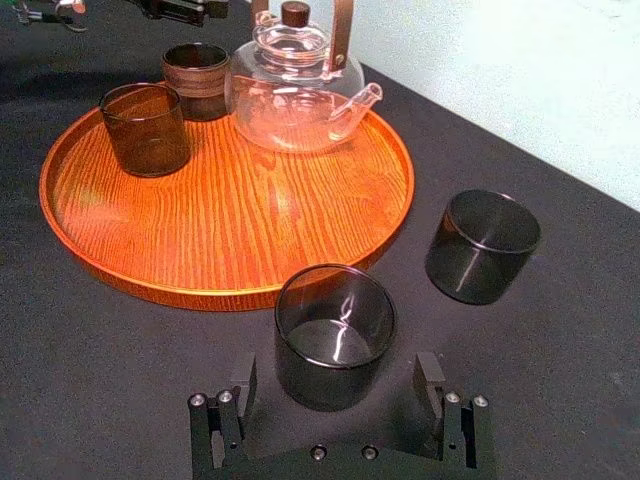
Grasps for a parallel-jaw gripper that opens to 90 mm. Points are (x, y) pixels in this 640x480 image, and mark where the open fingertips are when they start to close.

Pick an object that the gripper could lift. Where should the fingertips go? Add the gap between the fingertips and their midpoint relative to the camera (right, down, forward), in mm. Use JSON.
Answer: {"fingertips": [[425, 223], [537, 275]], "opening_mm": 86, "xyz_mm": [114, 1, 287]}

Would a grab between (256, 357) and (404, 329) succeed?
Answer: Yes

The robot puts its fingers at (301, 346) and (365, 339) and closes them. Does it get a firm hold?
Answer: No

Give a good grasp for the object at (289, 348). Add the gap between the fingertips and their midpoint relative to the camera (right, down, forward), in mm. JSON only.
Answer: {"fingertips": [[258, 324], [406, 353]], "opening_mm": 87, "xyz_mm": [5, 54, 227]}

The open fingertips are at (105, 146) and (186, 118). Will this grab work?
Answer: Yes

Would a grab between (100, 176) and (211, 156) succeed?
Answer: No

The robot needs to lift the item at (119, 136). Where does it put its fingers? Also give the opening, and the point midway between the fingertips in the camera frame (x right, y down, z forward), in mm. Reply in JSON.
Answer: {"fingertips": [[96, 139], [197, 124]], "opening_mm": 87, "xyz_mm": [-156, -103, 352]}

